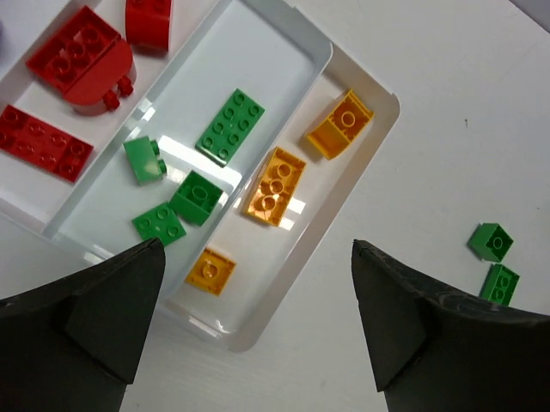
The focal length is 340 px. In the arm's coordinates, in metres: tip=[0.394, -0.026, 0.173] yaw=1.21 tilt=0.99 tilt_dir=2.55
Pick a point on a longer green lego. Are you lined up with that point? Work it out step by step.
Longer green lego: at (501, 282)
Spot straight below the gripper: (209, 239)
Offset right in the picture ≈ 0.335 m
Offset up in the picture ≈ -0.052 m
Picture right, in the arm's axes = (cos(yaw), sin(yaw)) = (cos(1.21), sin(1.21)) = (0.353, 0.936)
Picture up, in the arm's axes = (-sin(yaw), cos(yaw)) = (-0.936, 0.353)
Move = offset right × picture right + offset up × picture up = 0.335 × (0.353, 0.936) + (-0.052) × (-0.936, 0.353) = (0.167, 0.295) m
Goal = tip + move = (0.394, -0.026) + (0.167, 0.295) = (0.561, 0.269) m
Distance to move = √(0.167² + 0.295²) = 0.339 m
Lined up (within 0.02 m)? 0.339 ≥ 0.02, so no
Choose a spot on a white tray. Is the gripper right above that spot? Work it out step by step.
White tray: at (256, 46)
Spot straight below the gripper: (209, 239)
Offset right in the picture ≈ 0.042 m
Offset up in the picture ≈ 0.177 m
Picture right, in the arm's axes = (cos(yaw), sin(yaw)) = (cos(1.21), sin(1.21)) = (0.353, 0.936)
Picture up, in the arm's axes = (-sin(yaw), cos(yaw)) = (-0.936, 0.353)
Move = offset right × picture right + offset up × picture up = 0.042 × (0.353, 0.936) + 0.177 × (-0.936, 0.353) = (-0.151, 0.102) m
Goal = tip + move = (0.394, -0.026) + (-0.151, 0.102) = (0.243, 0.076) m
Distance to move = √((-0.151)² + 0.102²) = 0.182 m
Lined up (within 0.02 m)? 0.182 ≥ 0.02, so no
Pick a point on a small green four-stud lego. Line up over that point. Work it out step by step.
Small green four-stud lego: at (159, 222)
Spot straight below the gripper: (209, 239)
Offset right in the picture ≈ -0.039 m
Offset up in the picture ≈ 0.013 m
Picture right, in the arm's axes = (cos(yaw), sin(yaw)) = (cos(1.21), sin(1.21)) = (0.353, 0.936)
Picture up, in the arm's axes = (-sin(yaw), cos(yaw)) = (-0.936, 0.353)
Move = offset right × picture right + offset up × picture up = -0.039 × (0.353, 0.936) + 0.013 × (-0.936, 0.353) = (-0.026, -0.032) m
Goal = tip + move = (0.394, -0.026) + (-0.026, -0.032) = (0.368, -0.058) m
Distance to move = √((-0.026)² + (-0.032)²) = 0.041 m
Already lined up (within 0.02 m)? 0.041 ≥ 0.02, so no
